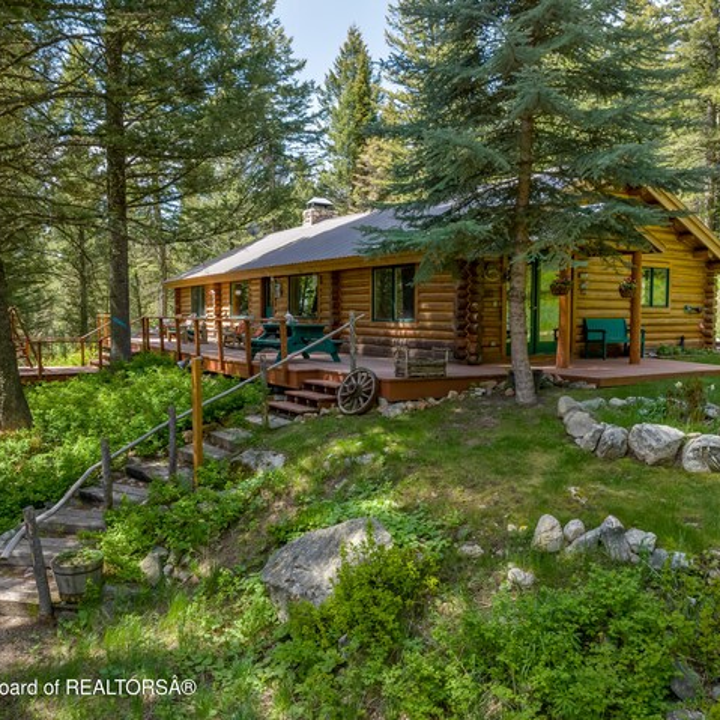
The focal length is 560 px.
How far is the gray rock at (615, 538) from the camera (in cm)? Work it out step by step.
Edges: (608, 515), (625, 562)
Real span: about 39.3 cm
Span in the image = sqrt((625 - 608)^2 + (562 - 515)^2) = 50 px
Distance = focal length * real span / span in the image = 560 * 39.3 / 50 = 440.2 cm
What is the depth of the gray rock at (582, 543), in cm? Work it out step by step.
Edges: (564, 549), (599, 536)
Real span: about 30.1 cm
Span in the image = sqrt((599 - 564)^2 + (549 - 536)^2) = 37 px
Distance = focal length * real span / span in the image = 560 * 30.1 / 37 = 455.6 cm
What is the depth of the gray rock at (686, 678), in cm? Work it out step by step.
Edges: (683, 661), (683, 700)
Real span: about 23.8 cm
Span in the image = 700 - 661 = 39 px
Distance = focal length * real span / span in the image = 560 * 23.8 / 39 = 341.7 cm
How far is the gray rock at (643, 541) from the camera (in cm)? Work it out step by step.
Edges: (625, 539), (657, 539)
Real span: about 25.6 cm
Span in the image = 657 - 625 = 32 px
Distance = focal length * real span / span in the image = 560 * 25.6 / 32 = 448.0 cm
